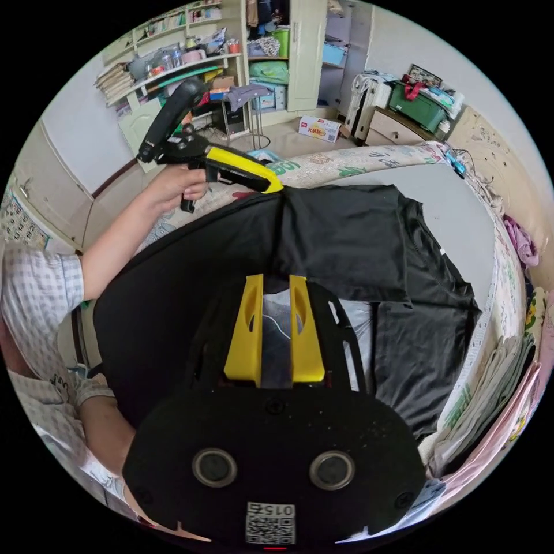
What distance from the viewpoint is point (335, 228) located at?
238 mm

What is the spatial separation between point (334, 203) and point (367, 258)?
0.11m

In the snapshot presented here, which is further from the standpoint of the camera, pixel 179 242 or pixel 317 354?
pixel 179 242

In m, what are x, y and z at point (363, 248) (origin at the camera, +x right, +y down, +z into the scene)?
(0.135, -0.048, 0.227)

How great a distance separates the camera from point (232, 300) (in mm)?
92

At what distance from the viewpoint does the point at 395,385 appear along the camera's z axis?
0.15m

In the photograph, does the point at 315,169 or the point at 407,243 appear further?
the point at 315,169

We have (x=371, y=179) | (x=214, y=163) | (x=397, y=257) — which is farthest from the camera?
(x=371, y=179)

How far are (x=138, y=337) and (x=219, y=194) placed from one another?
0.933ft

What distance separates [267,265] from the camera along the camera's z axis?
0.22m

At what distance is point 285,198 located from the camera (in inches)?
10.06

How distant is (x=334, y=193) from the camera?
25.4 centimetres

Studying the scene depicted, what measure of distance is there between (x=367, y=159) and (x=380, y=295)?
1.455 ft

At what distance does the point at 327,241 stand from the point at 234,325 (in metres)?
0.20

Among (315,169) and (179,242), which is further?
(315,169)

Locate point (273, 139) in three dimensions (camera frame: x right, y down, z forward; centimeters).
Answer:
(-1.7, -133.8, 121.6)

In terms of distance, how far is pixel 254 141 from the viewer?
1.20 metres

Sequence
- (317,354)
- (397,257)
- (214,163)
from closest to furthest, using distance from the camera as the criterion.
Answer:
(317,354)
(214,163)
(397,257)

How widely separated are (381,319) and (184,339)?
25.5 cm

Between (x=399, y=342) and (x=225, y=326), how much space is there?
0.23 m

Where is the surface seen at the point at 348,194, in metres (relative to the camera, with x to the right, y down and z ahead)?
(0.132, -0.153, 0.252)

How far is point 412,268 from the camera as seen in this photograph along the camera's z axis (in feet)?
0.71

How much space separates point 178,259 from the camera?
0.708ft
